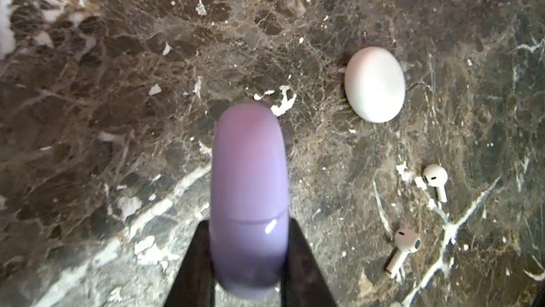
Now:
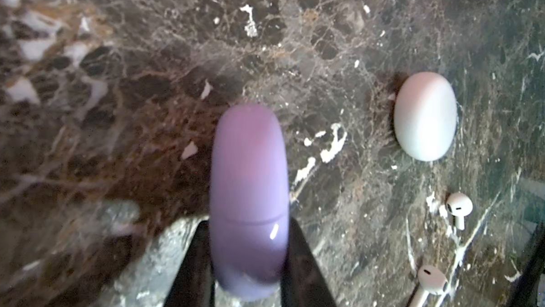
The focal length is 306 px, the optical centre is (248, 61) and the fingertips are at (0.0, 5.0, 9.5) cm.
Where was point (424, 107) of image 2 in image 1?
[366, 73]
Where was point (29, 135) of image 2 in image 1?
[46, 66]
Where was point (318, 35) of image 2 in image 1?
[261, 16]
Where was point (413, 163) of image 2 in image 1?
[374, 131]
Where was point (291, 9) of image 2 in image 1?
out of view
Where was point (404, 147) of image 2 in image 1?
[356, 110]
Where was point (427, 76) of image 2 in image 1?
[370, 50]
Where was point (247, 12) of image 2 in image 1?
out of view
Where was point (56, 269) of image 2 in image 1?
[61, 155]
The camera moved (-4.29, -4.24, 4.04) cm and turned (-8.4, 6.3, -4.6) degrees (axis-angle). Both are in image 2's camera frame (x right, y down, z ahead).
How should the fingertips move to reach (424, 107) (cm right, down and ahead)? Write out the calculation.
Match in image 1: (366, 73)
Lens distortion: small
With the camera's turn undone = (366, 73) rotated by (8.4, -6.3, 4.6) degrees = (330, 36)
Shift in x = 330 - 424 = -94 px
Pixels from centre = 330 - 248 = 82 px
Depth = (focal length · move right - pixels from centre · move ahead) / shift = (306 · (-4.29) - 82 · 4.04) / (-94) = (-1312.74 - 331.28) / (-94) = -1644.02 / (-94) = 17.5 cm
Right of the camera ≈ 10.2 cm
Down from the camera ≈ 2.4 cm
Offset = (right, down, depth) - fingertips = (10.2, 2.4, 17.5) - (0.0, 5.0, 9.5) = (10.2, -2.6, 8.0) cm
Between the fingers? no
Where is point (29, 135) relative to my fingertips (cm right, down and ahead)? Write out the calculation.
Match in image 1: (46, 66)
Lens distortion: small
With the camera's turn undone = (46, 66) rotated by (8.4, -6.3, 4.6) degrees = (-7, 0)
Shift in y = 0 - 135 = -135 px
Pixels from centre = 0 - 61 = -61 px
Depth = (focal length · move down - pixels from centre · move ahead) / shift = (306 · (-4.24) - (-61) · 4.04) / (-135) = (-1297.44 - (-246.44)) / (-135) = -1051 / (-135) = 7.8 cm
Right of the camera = (x - centre x) · depth / focal length = (29 - 248) · 7.8 / 306 = -5.6 cm
Down from the camera = (y - centre y) · depth / focal length = (135 - 61) · 7.8 / 306 = 1.9 cm
Offset = (right, down, depth) - fingertips = (-5.6, 1.9, 7.8) - (0.0, 5.0, 9.5) = (-5.6, -3.1, -1.7) cm
Between the fingers? no
